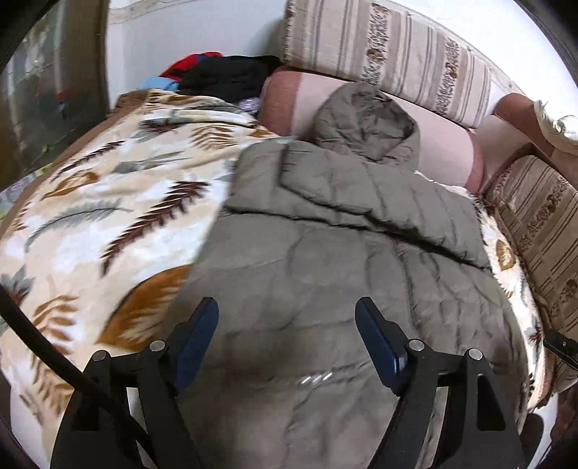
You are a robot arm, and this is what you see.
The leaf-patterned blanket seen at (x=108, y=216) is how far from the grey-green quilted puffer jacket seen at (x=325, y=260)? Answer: 332 millimetres
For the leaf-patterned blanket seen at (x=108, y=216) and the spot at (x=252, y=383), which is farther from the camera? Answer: The leaf-patterned blanket seen at (x=108, y=216)
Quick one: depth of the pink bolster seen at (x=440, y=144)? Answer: 528 millimetres
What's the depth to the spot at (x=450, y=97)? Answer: 473 millimetres
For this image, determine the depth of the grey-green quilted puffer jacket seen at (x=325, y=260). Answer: 247 millimetres
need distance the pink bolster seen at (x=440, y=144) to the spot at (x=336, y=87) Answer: 366 millimetres
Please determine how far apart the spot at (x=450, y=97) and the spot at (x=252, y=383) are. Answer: 886 millimetres
